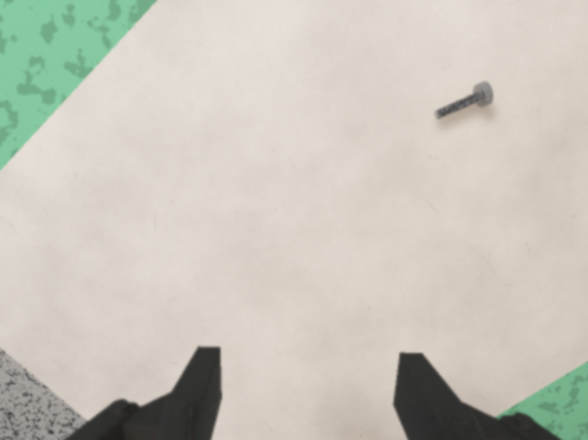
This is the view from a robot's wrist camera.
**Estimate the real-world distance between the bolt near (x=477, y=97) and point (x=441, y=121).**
Straight line: 1.9 cm.

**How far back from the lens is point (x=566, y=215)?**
Somewhere near 22.4 cm.

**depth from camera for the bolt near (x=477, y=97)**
About 20.2 cm from the camera.

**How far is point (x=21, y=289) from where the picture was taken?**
Close to 21.8 cm.

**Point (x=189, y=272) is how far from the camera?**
Close to 22.1 cm.

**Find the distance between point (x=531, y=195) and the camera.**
Depth: 22.1 cm.

